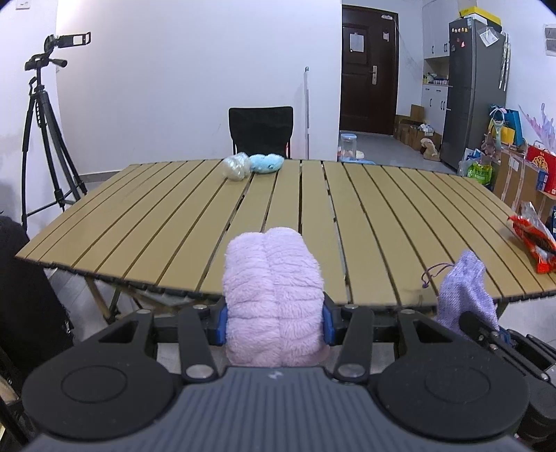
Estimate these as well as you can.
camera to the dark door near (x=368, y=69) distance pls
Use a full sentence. The dark door near (x=368, y=69) appears at a camera distance of 328.1 centimetres.
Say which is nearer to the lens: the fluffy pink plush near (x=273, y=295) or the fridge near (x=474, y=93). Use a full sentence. From the camera's viewpoint, the closer of the fluffy pink plush near (x=273, y=295) and the fridge near (x=474, y=93) is the fluffy pink plush.
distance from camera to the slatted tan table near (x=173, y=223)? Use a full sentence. The slatted tan table near (x=173, y=223) sits 43.6 centimetres from the camera.
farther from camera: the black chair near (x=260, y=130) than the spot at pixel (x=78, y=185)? yep
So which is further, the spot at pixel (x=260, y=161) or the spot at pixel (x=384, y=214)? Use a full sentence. Of the pair the spot at pixel (x=260, y=161) and the spot at pixel (x=384, y=214), the one farther out is the spot at pixel (x=260, y=161).
